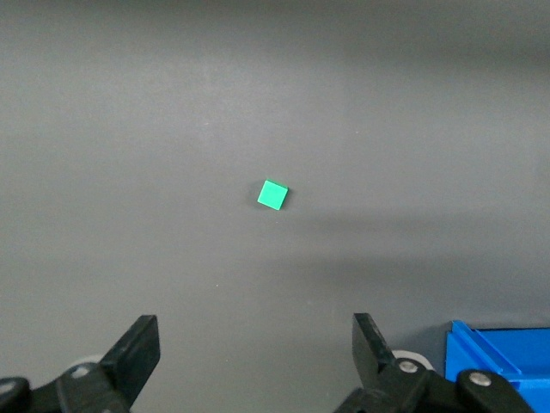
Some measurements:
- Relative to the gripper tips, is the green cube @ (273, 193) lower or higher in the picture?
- higher
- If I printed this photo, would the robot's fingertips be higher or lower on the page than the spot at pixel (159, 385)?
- higher
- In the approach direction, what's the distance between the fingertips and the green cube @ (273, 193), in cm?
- 35.9 cm
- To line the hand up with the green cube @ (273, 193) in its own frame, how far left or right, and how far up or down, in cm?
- 0.3 cm to the right / 5.7 cm up
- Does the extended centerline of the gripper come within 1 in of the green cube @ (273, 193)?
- no
